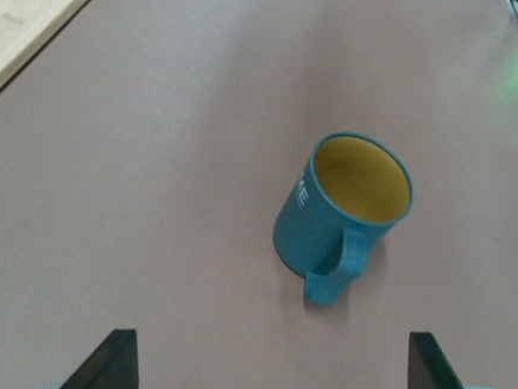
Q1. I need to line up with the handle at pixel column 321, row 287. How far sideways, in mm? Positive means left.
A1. -23

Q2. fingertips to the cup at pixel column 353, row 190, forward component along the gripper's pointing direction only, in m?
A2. 0.208

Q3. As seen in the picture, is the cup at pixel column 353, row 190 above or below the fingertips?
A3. above

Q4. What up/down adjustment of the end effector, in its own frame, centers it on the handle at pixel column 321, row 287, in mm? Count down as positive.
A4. 38

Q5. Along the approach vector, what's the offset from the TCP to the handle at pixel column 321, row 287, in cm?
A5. 16.3

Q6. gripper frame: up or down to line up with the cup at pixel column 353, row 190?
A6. up

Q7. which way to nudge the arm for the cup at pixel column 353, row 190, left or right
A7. right

